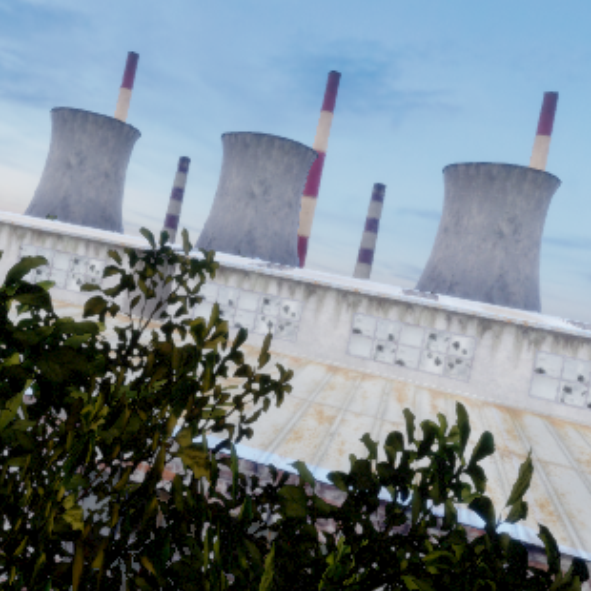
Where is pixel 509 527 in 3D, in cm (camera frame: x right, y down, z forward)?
(222, 245, 689)

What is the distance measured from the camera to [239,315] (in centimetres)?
4427

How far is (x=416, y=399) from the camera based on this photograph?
11.7m

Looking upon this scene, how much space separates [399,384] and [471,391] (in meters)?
17.0

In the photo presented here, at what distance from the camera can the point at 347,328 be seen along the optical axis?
1166 inches

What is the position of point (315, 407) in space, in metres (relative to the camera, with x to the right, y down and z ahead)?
(0.25, 1.76, 9.85)

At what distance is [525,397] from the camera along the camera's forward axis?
92.3ft

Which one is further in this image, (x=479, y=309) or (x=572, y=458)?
(x=479, y=309)

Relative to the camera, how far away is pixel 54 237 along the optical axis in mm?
32704

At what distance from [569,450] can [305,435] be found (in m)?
4.60

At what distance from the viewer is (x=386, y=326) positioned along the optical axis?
6572cm

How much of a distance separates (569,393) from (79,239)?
33089 mm

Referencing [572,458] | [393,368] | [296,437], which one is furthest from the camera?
[393,368]

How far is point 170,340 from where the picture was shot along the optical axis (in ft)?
14.4

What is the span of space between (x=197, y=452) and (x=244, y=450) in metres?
6.18

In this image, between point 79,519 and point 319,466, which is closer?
point 79,519

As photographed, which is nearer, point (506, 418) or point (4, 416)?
point (4, 416)

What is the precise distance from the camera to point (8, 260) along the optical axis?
3315 centimetres

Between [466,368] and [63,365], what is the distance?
4401 cm

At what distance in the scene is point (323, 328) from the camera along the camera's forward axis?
97.8 ft

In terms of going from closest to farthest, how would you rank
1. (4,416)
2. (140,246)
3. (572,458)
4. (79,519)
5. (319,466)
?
1. (79,519)
2. (4,416)
3. (319,466)
4. (572,458)
5. (140,246)

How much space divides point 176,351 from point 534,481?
311 inches

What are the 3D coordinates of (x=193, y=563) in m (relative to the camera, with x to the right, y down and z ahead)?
(-0.44, 1.11, 2.54)
